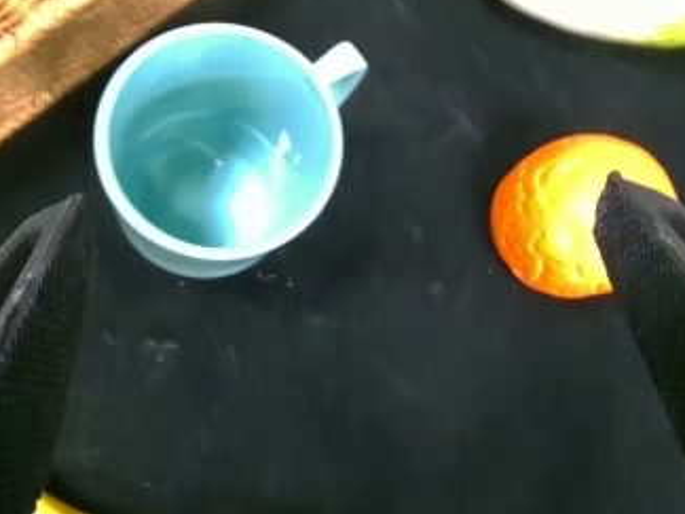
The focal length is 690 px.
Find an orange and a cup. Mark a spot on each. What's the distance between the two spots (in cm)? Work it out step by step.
Orange: at (548, 191), depth ≈ 28.3 cm
Cup: at (220, 136), depth ≈ 29.9 cm
Offset across the image ≈ 14.0 cm
Depth offset = 29.9 - 28.3 = 1.6 cm
Total distance = sqrt(offset across the image^2 + depth offset^2) = sqrt(14.0^2 + 1.6^2) = 14.1 cm
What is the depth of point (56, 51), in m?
0.266
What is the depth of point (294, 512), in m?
0.291
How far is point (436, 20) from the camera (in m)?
0.352
